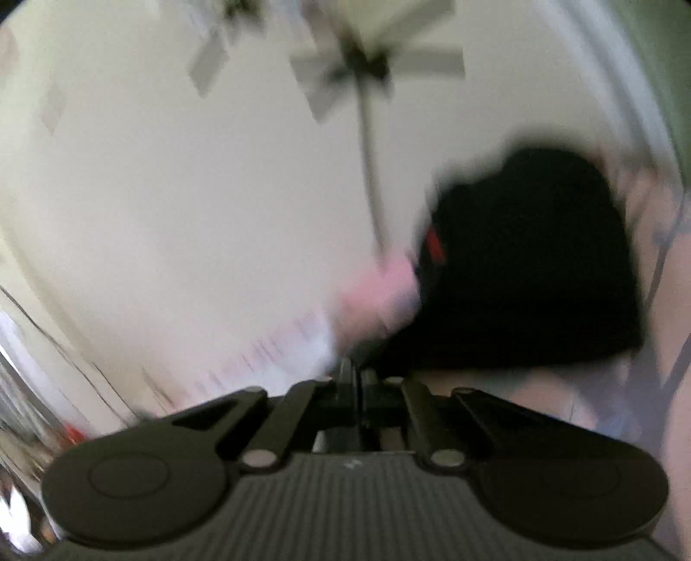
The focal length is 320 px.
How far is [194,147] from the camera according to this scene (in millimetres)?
425

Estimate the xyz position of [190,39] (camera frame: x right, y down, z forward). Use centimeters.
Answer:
(-24.5, -37.3, 33.5)

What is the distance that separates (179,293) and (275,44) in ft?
1.522

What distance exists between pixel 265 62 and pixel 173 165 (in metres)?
0.223

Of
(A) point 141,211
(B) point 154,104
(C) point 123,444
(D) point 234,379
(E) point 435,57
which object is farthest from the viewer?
(D) point 234,379

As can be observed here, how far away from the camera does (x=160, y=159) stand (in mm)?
438

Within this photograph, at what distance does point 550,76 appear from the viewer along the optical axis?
28.6 cm

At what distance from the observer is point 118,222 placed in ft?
1.646

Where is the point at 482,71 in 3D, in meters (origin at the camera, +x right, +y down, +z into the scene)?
(0.163, -0.272, 0.320)

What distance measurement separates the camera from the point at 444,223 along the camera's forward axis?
263mm

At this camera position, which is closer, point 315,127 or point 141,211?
point 315,127

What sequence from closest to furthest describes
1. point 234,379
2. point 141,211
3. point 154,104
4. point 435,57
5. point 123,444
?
1. point 123,444
2. point 435,57
3. point 154,104
4. point 141,211
5. point 234,379

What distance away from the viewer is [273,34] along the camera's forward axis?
1.066 feet

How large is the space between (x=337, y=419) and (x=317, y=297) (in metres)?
0.447

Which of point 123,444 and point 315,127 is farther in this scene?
point 315,127

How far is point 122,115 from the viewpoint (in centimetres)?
40.2

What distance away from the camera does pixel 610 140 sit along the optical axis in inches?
10.98

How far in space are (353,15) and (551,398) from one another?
45.1 centimetres

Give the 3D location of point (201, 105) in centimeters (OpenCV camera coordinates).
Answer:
(-22.8, -27.2, 39.1)

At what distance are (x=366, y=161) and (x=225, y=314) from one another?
1.211 ft

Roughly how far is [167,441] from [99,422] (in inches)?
41.79

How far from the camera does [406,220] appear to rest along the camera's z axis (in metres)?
0.442

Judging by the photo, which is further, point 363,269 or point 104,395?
point 104,395
